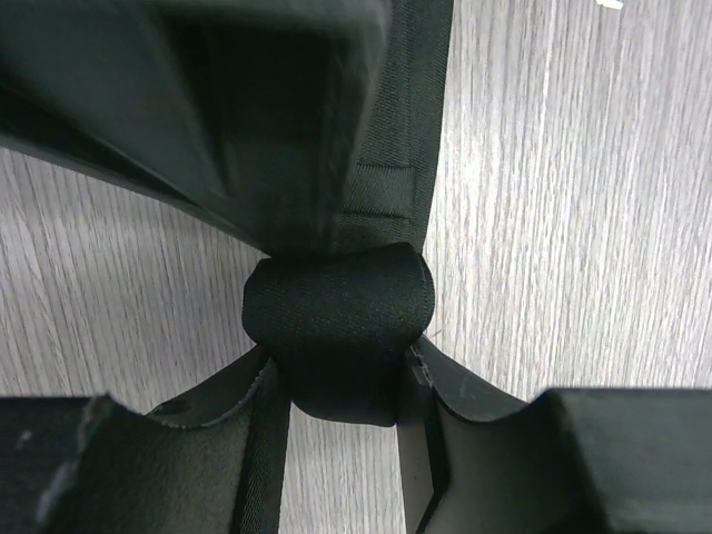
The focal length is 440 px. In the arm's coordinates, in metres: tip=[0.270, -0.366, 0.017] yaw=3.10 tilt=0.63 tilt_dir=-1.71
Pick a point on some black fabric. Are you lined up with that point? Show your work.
Black fabric: at (337, 319)
Going straight down, the gripper lands at: (347, 322)
Offset right in the image ≈ -0.006 m
Offset up in the image ≈ 0.016 m
Image right, in the arm's axes = (cos(yaw), sin(yaw)) = (cos(3.10), sin(3.10)) = (-0.999, 0.042)
Image up, in the arm's axes = (-sin(yaw), cos(yaw)) = (-0.042, -0.999)
Move = offset right · image right + offset up · image up = -0.006 · (-0.999, 0.042) + 0.016 · (-0.042, -0.999) = (0.005, -0.016) m
New position = tip + move = (0.270, -0.366) + (0.005, -0.016) = (0.275, -0.382) m
Length of the move = √(0.005² + (-0.016)²) = 0.017 m
Lined up (within 0.02 m)? 0.017 < 0.02, so yes
